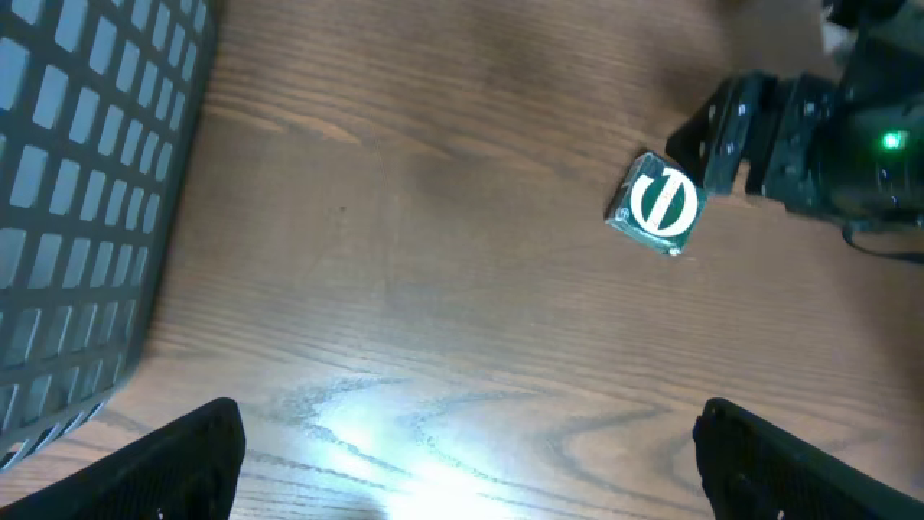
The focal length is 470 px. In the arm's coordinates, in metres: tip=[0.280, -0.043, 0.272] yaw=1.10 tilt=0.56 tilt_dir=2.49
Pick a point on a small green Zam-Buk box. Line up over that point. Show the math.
Small green Zam-Buk box: at (659, 202)
Where the gripper would land: (424, 336)
Error right in the picture: about 0.186 m
Error up in the picture: about 0.109 m
Picture right, in the arm's axes = (cos(yaw), sin(yaw)) = (cos(1.10), sin(1.10)) = (0.454, 0.891)
Picture up, in the arm's axes = (-sin(yaw), cos(yaw)) = (-0.891, 0.454)
Move = error right * picture right + error up * picture up = 0.186 * (0.454, 0.891) + 0.109 * (-0.891, 0.454) = (-0.013, 0.215) m
New position = tip + move = (0.280, -0.043) + (-0.013, 0.215) = (0.267, 0.172) m
Distance to move = sqrt((-0.013)^2 + 0.215^2) = 0.215 m
Lined up before the move (within 0.02 m)? 0.215 >= 0.02, so no
